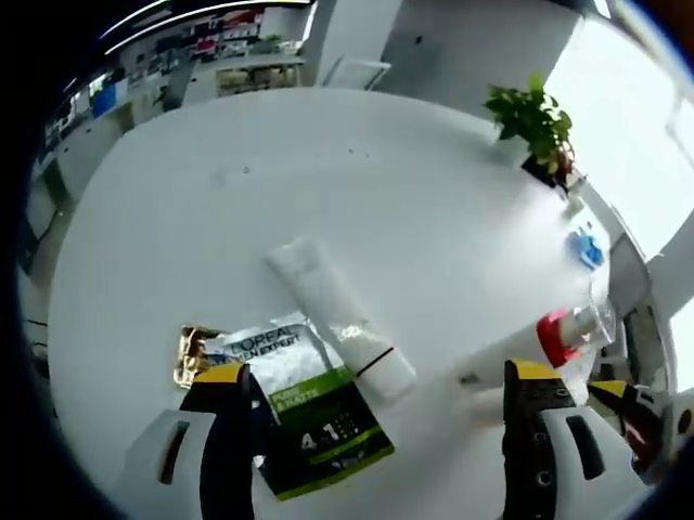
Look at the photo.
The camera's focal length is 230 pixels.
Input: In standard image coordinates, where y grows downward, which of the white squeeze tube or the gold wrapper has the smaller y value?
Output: The white squeeze tube.
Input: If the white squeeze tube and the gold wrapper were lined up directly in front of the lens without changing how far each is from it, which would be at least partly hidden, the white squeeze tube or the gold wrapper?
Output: The white squeeze tube.
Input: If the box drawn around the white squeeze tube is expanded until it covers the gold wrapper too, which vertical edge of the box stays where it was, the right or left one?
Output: Right.
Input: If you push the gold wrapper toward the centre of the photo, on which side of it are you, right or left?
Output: Left.
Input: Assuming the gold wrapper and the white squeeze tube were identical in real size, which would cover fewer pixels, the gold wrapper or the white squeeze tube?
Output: The white squeeze tube.
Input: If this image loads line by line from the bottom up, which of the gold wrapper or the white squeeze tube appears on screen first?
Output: The gold wrapper.
